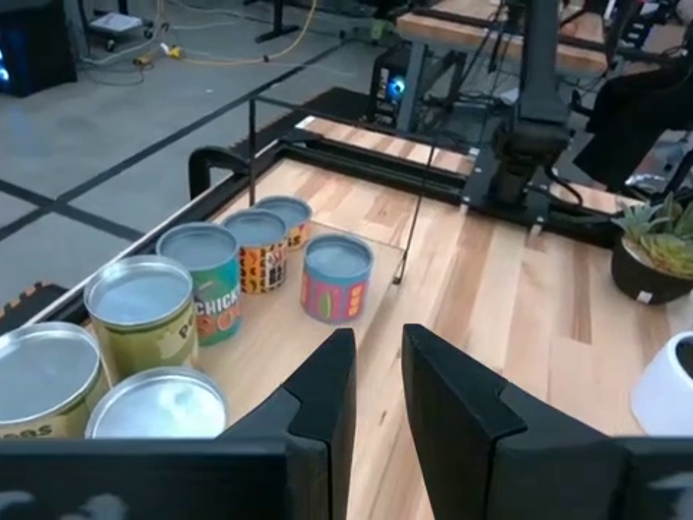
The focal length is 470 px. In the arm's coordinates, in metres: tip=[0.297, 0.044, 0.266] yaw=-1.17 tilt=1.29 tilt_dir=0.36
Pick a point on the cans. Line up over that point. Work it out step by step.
Cans: pixel (207, 282)
Going straight down, the gripper lands: below the picture
Gap right in the picture ≈ -0.090 m
Gap up in the picture ≈ 0.206 m
Picture right, in the arm's axes = (cos(yaw), sin(yaw)) = (cos(-1.17), sin(-1.17)) = (0.390, -0.921)
Picture up, in the arm's axes = (-sin(yaw), cos(yaw)) = (0.921, 0.390)
Move = gap right × picture right + gap up × picture up = -0.090 × (0.390, -0.921) + 0.206 × (0.921, 0.390) = (0.155, 0.163) m
Target = tip + move = (0.297, 0.044) + (0.155, 0.163) = (0.452, 0.207) m
Length of the move = √(0.155² + 0.163²) = 0.225 m
Lined up before moving (within 0.02 m)? 0.225 ≥ 0.02, so no
